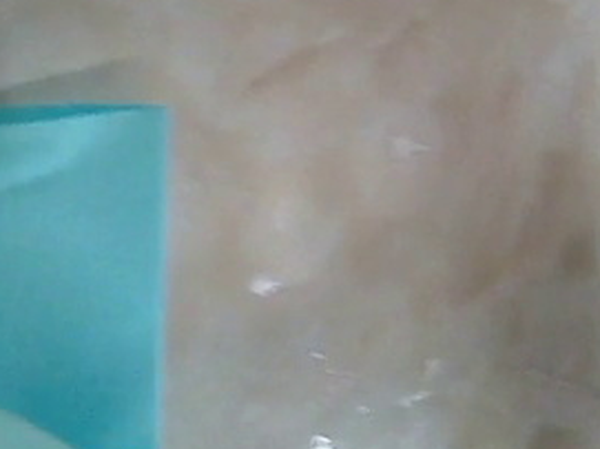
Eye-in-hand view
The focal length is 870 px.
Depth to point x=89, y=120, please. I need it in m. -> 0.147 meters
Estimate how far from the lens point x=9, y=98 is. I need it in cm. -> 13.5 centimeters
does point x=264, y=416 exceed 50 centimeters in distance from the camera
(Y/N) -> N
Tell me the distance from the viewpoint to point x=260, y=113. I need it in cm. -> 17.6 centimeters
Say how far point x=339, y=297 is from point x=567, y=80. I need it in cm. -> 11.4 centimeters
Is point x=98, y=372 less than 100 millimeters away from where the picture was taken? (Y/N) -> N
